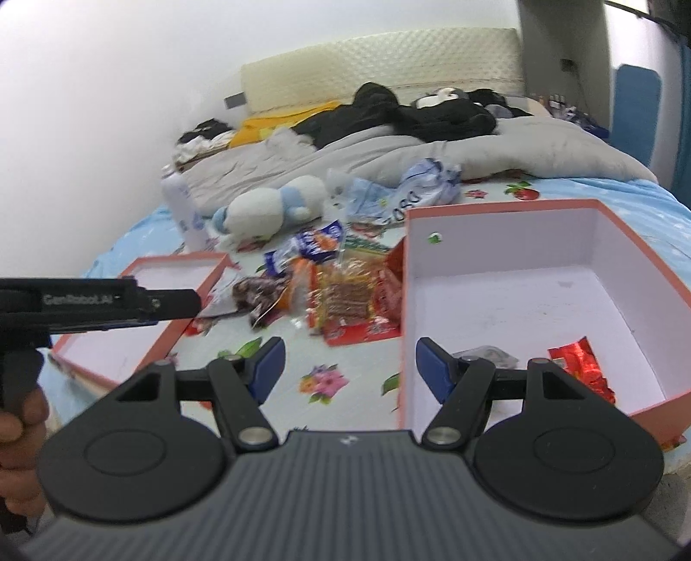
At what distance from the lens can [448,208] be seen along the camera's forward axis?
1.389ft

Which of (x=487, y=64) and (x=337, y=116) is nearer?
(x=337, y=116)

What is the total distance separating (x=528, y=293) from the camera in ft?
1.339

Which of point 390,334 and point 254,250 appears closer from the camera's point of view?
point 390,334

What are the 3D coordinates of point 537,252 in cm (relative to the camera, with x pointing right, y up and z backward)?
(28.5, 2.3, -43.1)

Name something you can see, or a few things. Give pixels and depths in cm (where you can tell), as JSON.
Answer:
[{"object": "shallow lid-like box", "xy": [108, 353], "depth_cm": 44.7}, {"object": "deeper box", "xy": [518, 302], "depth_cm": 39.9}, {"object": "grey packet", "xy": [486, 355]}, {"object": "red foil packet", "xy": [581, 363], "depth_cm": 26.9}]

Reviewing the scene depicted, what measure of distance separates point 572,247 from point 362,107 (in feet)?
2.953

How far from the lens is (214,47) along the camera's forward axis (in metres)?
1.734

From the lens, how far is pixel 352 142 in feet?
2.871

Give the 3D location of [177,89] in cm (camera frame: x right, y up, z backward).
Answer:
(-122.1, 125.7, -175.9)

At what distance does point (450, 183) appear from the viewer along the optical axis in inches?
24.84

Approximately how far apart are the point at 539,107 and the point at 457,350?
5.223 feet

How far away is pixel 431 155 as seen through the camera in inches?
29.41

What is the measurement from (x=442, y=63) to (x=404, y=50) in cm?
23.7

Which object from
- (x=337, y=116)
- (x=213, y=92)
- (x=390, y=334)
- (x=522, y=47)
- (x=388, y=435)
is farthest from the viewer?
(x=213, y=92)

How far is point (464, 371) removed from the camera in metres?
0.091

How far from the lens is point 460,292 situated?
0.443 metres

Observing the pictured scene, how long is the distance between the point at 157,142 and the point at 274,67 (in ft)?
2.931
